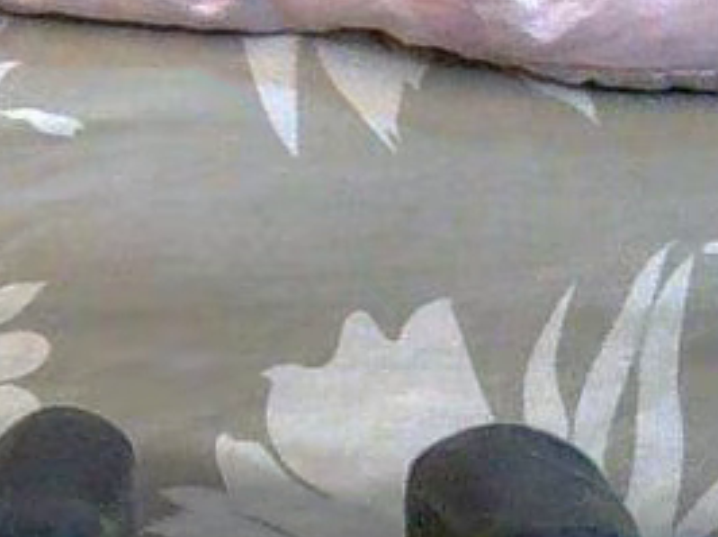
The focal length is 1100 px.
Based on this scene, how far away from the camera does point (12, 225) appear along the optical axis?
241 millimetres

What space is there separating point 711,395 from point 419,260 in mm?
65

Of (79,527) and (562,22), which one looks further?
(562,22)

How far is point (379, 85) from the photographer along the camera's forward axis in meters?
0.250

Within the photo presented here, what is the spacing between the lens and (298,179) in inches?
9.55

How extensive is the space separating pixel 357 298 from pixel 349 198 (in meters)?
0.022

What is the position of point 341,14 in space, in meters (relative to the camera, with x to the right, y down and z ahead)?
(-0.005, -0.055, 0.251)

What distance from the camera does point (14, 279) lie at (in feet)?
0.781

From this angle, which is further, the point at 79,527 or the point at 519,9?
the point at 519,9

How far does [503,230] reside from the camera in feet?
0.786

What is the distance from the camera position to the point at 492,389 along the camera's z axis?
23.3 cm

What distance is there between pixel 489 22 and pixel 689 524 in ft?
0.371

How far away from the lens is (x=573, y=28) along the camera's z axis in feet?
0.792

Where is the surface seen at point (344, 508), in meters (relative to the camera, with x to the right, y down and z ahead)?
(-0.003, 0.053, 0.236)

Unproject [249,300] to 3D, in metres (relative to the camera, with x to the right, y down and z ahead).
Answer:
(-0.024, 0.007, 0.236)

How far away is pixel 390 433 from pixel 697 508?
0.212 feet

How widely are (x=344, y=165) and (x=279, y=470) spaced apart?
0.223 ft

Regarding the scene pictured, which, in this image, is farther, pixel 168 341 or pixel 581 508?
pixel 168 341

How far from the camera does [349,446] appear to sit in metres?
0.233

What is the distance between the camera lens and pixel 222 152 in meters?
0.245

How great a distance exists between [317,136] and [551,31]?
2.08 inches
